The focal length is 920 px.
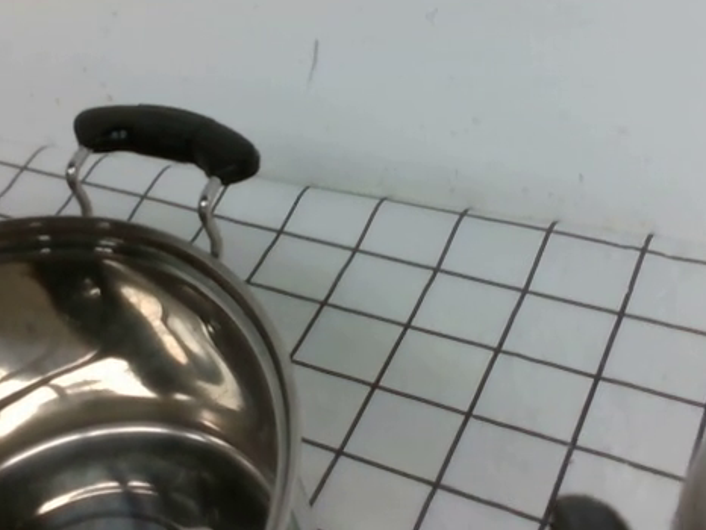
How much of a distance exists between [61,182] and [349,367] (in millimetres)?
226

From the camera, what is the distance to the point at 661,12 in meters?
0.381

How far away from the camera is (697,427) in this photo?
410mm

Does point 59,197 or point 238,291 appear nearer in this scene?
point 238,291

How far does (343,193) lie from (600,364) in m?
0.178

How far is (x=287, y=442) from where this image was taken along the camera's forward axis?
0.275 meters

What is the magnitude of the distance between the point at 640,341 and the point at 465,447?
0.332 ft

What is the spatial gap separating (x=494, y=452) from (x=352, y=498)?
2.75 inches

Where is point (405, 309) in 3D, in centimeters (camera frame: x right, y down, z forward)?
(2.8, 2.4, 48.5)

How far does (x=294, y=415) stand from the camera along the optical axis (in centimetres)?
27.7

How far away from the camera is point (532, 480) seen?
0.412m

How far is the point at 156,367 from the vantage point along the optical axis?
1.229 feet

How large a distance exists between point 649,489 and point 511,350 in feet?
0.313

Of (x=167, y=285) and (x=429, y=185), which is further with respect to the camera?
(x=429, y=185)

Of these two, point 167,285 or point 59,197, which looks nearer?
point 167,285

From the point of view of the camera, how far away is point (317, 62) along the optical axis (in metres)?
0.469

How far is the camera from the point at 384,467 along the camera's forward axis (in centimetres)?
42.5

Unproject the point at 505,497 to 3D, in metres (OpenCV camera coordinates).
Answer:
(0.068, 0.104, 0.409)

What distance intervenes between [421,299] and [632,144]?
5.09 inches

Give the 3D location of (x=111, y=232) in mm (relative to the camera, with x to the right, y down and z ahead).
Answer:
(-92, -12, 350)

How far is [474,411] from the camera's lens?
44.0 centimetres
